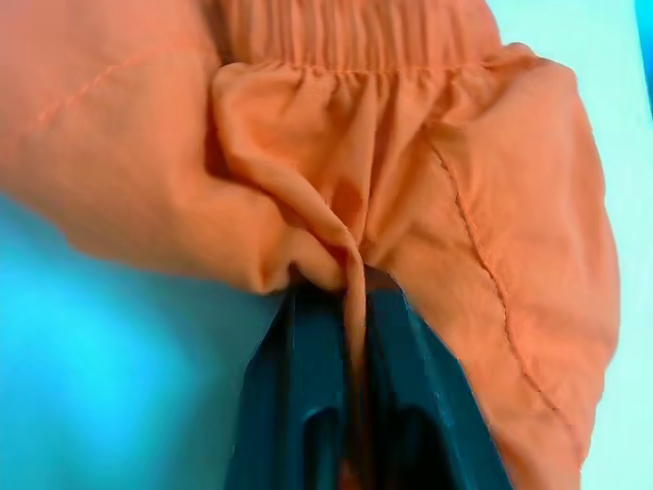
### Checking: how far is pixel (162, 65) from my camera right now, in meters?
0.070

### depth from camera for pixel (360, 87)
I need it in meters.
0.094

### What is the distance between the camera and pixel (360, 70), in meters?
0.095

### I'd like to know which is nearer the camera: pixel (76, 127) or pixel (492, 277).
pixel (76, 127)

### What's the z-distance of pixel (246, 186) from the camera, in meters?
0.074

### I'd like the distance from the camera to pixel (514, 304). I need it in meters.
0.091

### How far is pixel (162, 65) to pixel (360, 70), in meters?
0.046

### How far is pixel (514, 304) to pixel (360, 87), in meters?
0.061

